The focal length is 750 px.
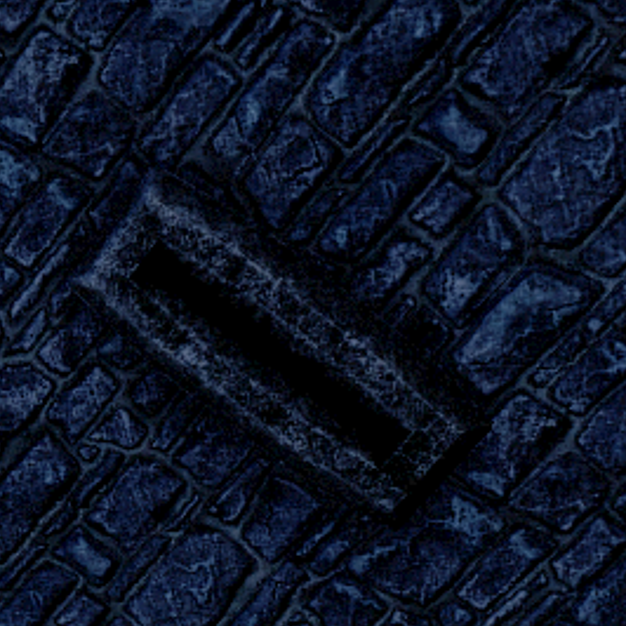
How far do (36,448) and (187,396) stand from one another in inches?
41.8

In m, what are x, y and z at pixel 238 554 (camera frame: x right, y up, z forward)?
(-0.50, -1.57, 4.86)

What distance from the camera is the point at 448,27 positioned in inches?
177

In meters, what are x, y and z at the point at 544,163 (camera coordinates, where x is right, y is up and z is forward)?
(1.25, 0.83, 4.65)

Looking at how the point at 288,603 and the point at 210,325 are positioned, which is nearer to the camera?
the point at 210,325

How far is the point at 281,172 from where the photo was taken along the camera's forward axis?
452 cm

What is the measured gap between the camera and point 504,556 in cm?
499

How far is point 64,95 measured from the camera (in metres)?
4.34

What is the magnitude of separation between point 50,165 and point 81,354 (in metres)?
1.18

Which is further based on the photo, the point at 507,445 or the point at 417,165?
the point at 507,445

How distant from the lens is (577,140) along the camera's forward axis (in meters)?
4.64

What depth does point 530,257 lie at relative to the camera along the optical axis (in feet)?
15.5

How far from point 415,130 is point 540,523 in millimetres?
2502

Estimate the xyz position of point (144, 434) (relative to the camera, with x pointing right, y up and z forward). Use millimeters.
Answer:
(-1087, -779, 4686)

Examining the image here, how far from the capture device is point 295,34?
4.42 meters

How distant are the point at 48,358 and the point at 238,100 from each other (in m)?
1.97

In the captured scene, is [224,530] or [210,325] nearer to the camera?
[210,325]

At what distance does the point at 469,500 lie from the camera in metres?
4.92

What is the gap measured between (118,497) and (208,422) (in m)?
0.79

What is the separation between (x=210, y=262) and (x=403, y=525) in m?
2.07

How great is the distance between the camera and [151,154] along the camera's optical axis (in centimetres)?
444
